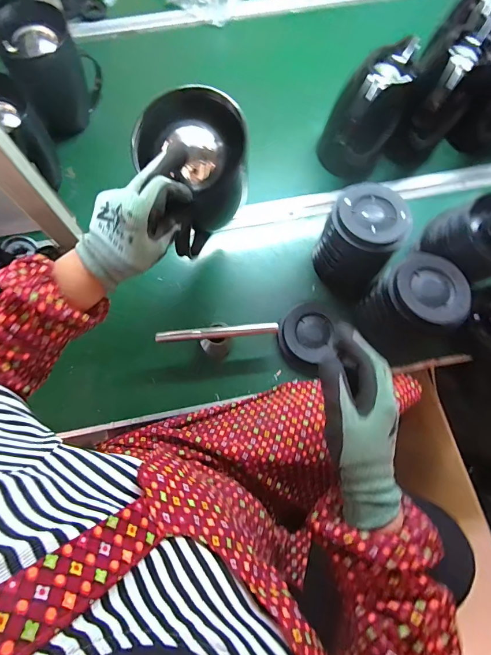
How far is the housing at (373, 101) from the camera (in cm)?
61.1
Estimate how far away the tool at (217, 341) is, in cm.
56.3
